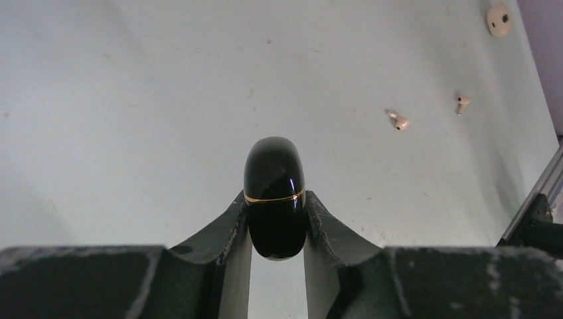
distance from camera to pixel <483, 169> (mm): 478
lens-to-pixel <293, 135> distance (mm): 296
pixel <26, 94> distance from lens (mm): 193
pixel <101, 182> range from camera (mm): 212
